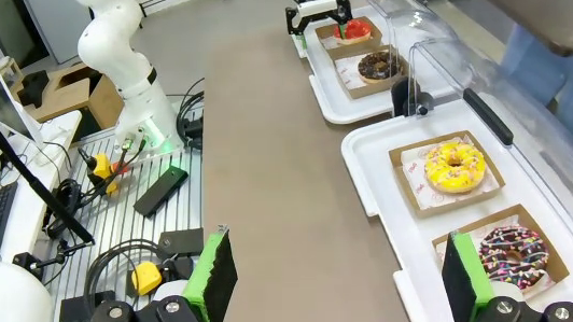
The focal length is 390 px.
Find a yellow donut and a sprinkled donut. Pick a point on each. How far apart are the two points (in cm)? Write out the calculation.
Yellow donut: pixel (453, 168), depth ≈ 55.8 cm
Sprinkled donut: pixel (514, 252), depth ≈ 42.8 cm
Gap across the image ≈ 10.4 cm
Depth gap = 55.8 - 42.8 = 13.0 cm
Straight-line distance = sqrt(gap across the image^2 + depth gap^2) = sqrt(10.4^2 + 13.0^2) = 16.6 cm
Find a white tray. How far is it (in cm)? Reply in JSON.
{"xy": [365, 148], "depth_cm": 65.6}
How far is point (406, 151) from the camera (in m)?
0.61
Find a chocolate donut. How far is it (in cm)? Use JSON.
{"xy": [377, 66], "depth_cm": 80.8}
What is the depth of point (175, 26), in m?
3.60
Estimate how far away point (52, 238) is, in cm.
82.5
